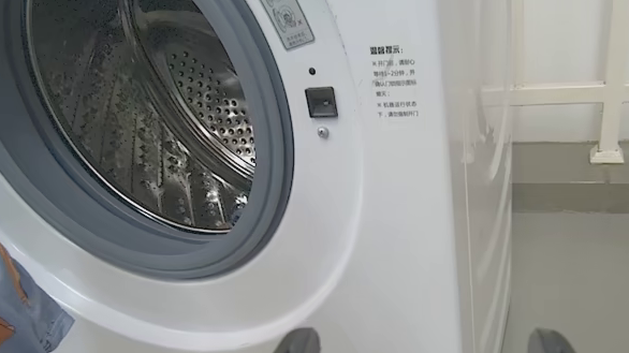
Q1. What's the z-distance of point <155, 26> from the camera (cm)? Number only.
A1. 78.0

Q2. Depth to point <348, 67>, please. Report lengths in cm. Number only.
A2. 36.9

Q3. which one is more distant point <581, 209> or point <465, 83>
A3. point <581, 209>

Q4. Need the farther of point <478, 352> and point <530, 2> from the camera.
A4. point <530, 2>

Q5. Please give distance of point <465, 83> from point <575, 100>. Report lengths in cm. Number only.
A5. 78.7

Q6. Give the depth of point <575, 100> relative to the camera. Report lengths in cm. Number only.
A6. 104.6

